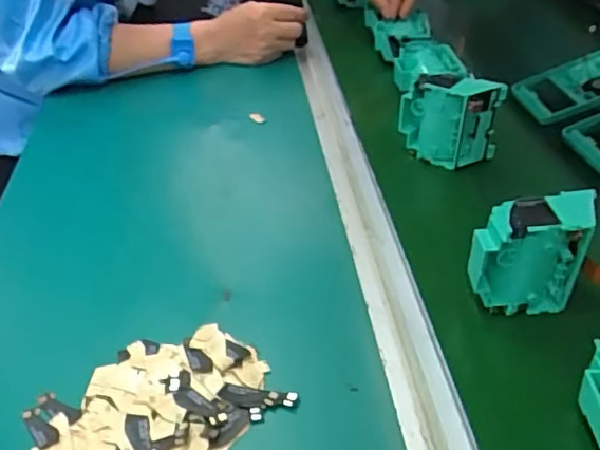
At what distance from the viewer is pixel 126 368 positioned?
381 millimetres

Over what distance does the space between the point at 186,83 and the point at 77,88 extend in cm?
12.8

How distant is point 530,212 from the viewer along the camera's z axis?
1.293 feet

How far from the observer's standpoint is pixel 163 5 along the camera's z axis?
0.959m

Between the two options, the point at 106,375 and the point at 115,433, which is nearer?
the point at 115,433

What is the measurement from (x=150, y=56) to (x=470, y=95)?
0.414 meters

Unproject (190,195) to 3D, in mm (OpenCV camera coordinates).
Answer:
(-114, -30, 630)

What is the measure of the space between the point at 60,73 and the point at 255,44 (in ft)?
0.760

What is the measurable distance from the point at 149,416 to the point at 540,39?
1.071m

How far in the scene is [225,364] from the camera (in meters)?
0.380

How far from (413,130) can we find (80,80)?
39.2 cm

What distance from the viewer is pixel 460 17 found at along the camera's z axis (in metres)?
1.153

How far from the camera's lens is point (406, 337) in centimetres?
39.7

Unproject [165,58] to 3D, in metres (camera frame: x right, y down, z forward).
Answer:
(-0.163, -0.201, 0.738)

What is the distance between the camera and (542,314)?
421 mm

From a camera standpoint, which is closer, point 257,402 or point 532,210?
point 257,402

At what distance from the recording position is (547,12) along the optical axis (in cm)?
113.7

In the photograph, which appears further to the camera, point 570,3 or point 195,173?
point 570,3

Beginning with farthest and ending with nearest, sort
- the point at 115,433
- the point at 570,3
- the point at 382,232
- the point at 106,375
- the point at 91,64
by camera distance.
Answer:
the point at 570,3, the point at 91,64, the point at 382,232, the point at 106,375, the point at 115,433

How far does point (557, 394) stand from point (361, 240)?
0.181 m

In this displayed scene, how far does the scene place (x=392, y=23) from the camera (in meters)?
0.785

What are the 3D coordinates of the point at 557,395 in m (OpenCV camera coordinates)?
(0.157, 0.105, 0.376)

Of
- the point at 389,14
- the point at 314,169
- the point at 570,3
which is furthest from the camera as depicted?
the point at 570,3
